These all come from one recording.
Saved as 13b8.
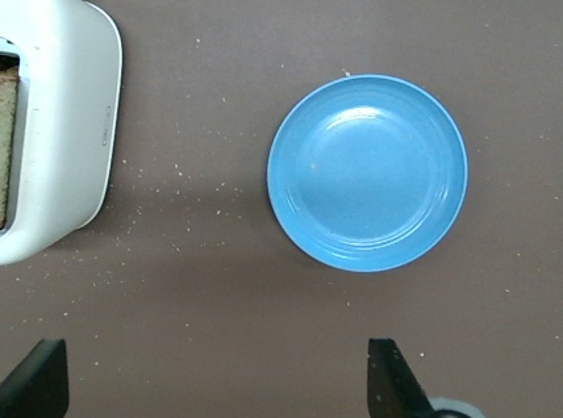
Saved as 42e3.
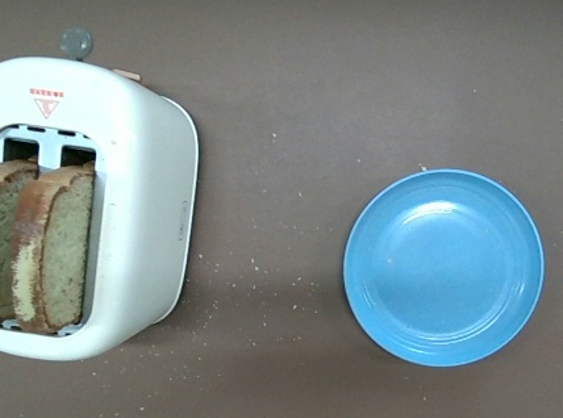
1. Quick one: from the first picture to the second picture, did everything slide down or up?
down
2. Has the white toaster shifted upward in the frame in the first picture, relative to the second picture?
yes
